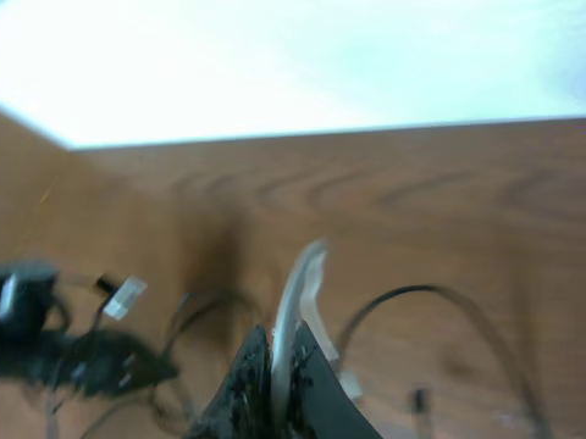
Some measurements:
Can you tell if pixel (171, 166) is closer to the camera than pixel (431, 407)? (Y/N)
N.
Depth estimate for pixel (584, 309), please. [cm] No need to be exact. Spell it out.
Thirty-six centimetres.
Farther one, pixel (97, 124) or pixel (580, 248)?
Pixel (97, 124).
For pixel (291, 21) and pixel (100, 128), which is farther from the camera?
Pixel (100, 128).
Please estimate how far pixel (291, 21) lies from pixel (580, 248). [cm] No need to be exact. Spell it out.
Thirty-five centimetres.
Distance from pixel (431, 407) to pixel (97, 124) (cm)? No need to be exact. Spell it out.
Eighty-one centimetres.
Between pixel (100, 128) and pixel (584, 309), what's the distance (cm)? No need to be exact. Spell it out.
Eighty-seven centimetres.
